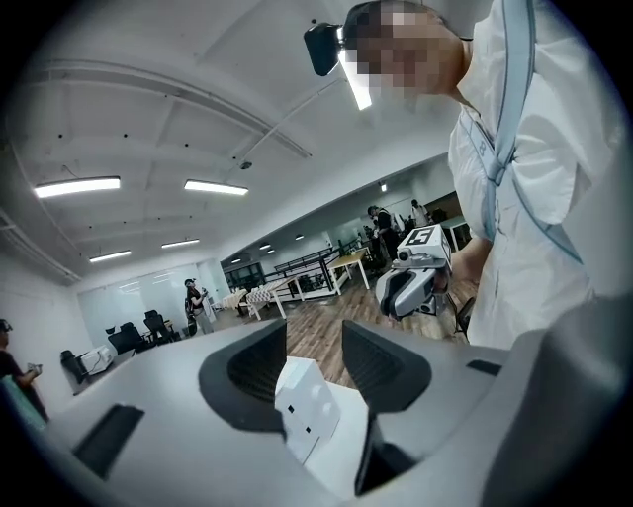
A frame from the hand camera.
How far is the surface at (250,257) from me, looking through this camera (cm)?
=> 541.2 cm.
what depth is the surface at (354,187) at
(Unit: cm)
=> 303.8 cm.
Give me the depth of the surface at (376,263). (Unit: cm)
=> 438.3 cm.
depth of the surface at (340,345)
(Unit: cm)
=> 177.8 cm.
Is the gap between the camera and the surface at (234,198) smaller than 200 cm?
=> No.
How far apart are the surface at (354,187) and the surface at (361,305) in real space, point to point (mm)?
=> 2426 mm.
